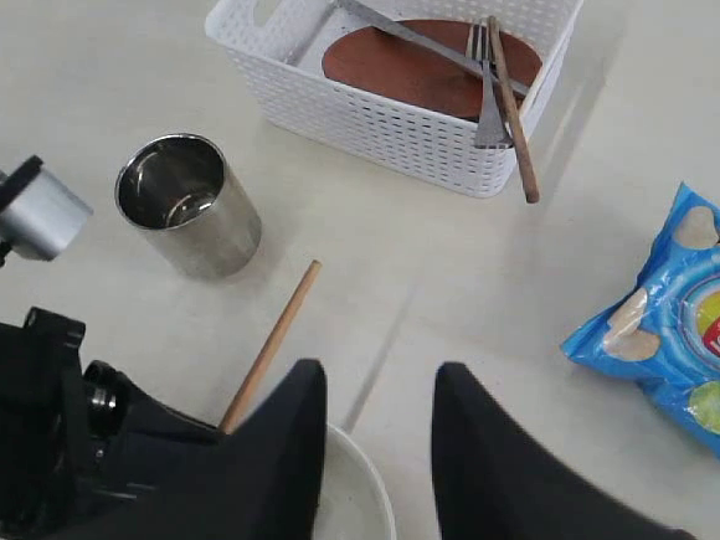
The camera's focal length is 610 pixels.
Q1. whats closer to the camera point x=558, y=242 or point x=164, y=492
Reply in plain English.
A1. Checking point x=558, y=242 against point x=164, y=492, the one with less depth is point x=164, y=492.

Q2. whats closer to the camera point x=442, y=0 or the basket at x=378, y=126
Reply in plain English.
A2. Checking point x=442, y=0 against the basket at x=378, y=126, the one with less depth is the basket at x=378, y=126.

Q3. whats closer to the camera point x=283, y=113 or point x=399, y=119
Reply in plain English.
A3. Checking point x=283, y=113 against point x=399, y=119, the one with less depth is point x=399, y=119.

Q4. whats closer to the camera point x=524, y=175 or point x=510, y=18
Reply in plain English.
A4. Checking point x=524, y=175 against point x=510, y=18, the one with less depth is point x=524, y=175.

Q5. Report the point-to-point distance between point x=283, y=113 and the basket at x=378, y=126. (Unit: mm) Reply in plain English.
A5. Point x=283, y=113 and the basket at x=378, y=126 are 88mm apart.

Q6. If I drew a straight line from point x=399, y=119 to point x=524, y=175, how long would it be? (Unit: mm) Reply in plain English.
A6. The distance separating point x=399, y=119 and point x=524, y=175 is roughly 112mm.

